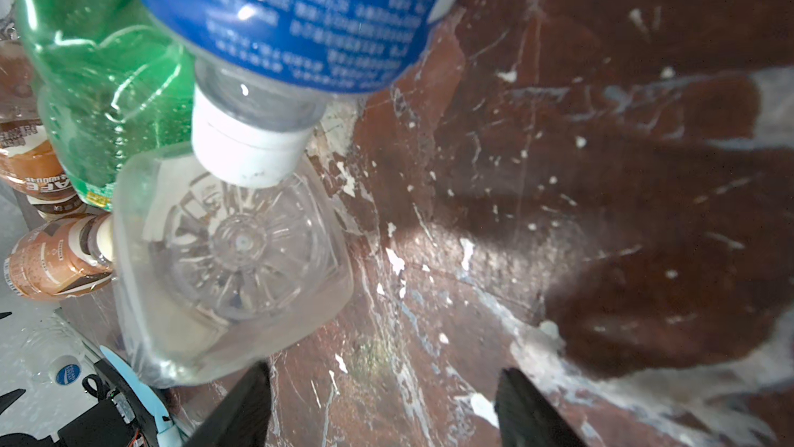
Operator: If a tool sits on the left side of the brown bottle at pixel x=57, y=264 in the camera's view and pushes it sideways, will the brown bottle at pixel x=57, y=264 move away from the gripper?
Robot: No
Operator: Bucketing x into two bins where bin 0 is the left half, which does the brown bottle at pixel x=57, y=264 fall in, column 0 or column 1?
Robot: Column 0
